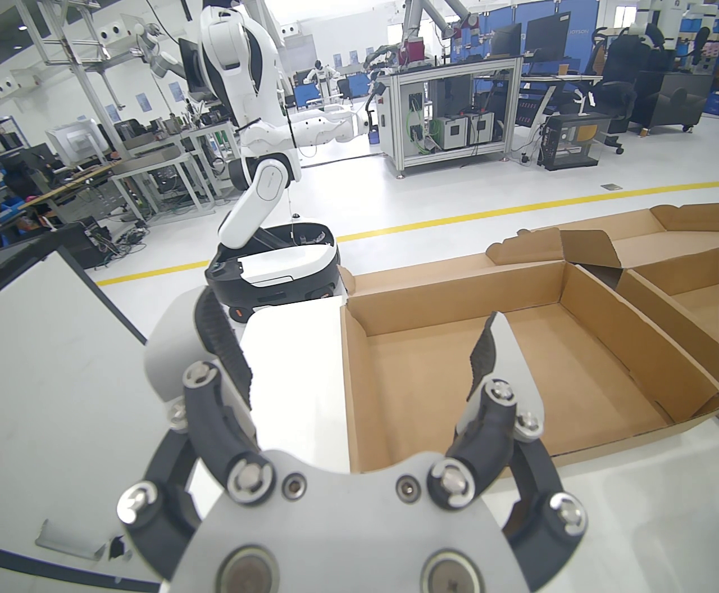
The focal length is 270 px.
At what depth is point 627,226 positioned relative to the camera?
0.52m

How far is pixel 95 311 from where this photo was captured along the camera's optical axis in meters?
0.43

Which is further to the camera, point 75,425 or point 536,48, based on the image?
point 536,48

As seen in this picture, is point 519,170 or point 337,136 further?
point 519,170

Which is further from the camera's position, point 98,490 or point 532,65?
point 532,65

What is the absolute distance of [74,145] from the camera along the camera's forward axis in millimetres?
2788

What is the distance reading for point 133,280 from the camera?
88.58 inches

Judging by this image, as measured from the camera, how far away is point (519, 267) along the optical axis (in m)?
0.36

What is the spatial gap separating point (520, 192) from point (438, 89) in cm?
150.1

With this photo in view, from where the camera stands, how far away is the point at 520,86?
2475 millimetres

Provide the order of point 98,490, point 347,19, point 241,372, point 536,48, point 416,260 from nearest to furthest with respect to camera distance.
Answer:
1. point 241,372
2. point 98,490
3. point 416,260
4. point 536,48
5. point 347,19

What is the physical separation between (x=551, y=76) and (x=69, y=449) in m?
3.61

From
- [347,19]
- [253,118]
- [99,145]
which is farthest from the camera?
[347,19]

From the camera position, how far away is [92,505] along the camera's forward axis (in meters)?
0.33

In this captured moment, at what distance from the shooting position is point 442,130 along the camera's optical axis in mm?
2754

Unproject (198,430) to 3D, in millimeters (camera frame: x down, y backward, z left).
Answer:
(35, -71, 41)

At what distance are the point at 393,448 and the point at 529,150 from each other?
3.54 meters

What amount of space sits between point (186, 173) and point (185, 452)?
409.5cm

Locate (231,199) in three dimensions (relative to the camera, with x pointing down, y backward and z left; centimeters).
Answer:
(-127.8, -335.2, 150.8)

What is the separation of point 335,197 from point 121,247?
96.79 inches

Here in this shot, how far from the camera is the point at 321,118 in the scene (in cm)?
96.0

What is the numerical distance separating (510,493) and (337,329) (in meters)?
0.29

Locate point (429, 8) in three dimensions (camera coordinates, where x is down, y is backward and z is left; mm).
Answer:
(-3087, -2604, -829)
